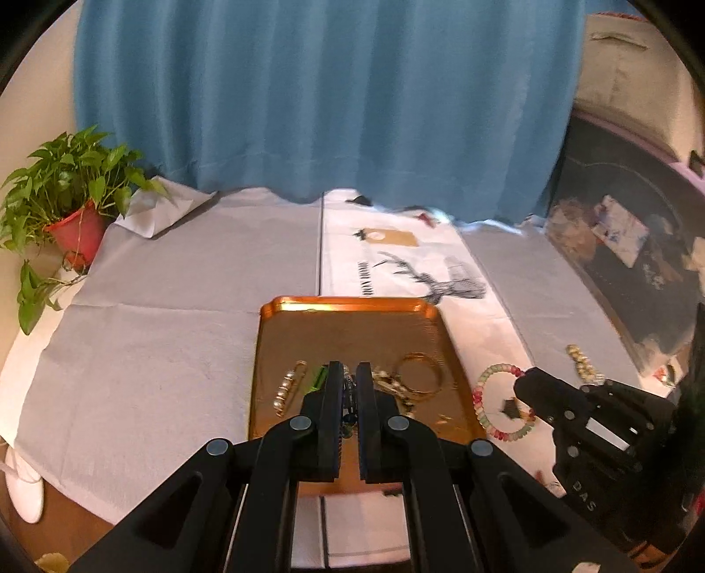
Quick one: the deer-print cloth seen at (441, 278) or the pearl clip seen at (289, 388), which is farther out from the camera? The deer-print cloth
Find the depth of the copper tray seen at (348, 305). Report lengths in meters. 0.389 m
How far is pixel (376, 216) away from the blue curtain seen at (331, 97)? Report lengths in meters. 0.295 m
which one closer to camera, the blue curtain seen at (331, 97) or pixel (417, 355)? Pixel (417, 355)
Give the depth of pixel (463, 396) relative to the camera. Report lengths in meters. 0.299 m
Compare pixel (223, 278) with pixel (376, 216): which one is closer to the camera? Pixel (223, 278)
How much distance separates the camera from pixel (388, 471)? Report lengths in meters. 0.060 m
